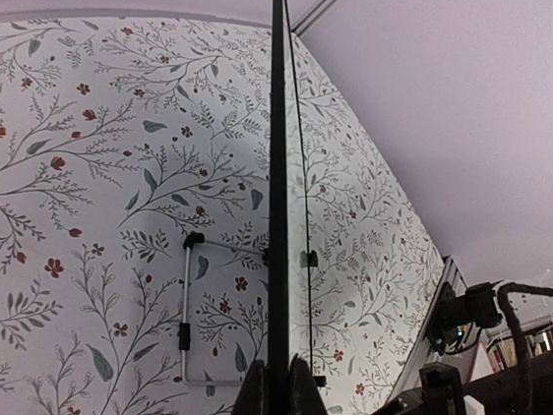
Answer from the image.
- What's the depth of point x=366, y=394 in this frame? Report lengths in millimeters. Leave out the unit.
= 404
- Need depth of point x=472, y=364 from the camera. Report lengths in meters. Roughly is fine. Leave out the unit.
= 0.64
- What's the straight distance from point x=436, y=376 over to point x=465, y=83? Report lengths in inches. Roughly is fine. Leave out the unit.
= 26
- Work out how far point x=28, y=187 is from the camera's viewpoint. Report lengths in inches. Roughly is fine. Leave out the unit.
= 10
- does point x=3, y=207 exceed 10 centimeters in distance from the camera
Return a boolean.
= true
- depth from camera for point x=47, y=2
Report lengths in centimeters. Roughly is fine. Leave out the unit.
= 33
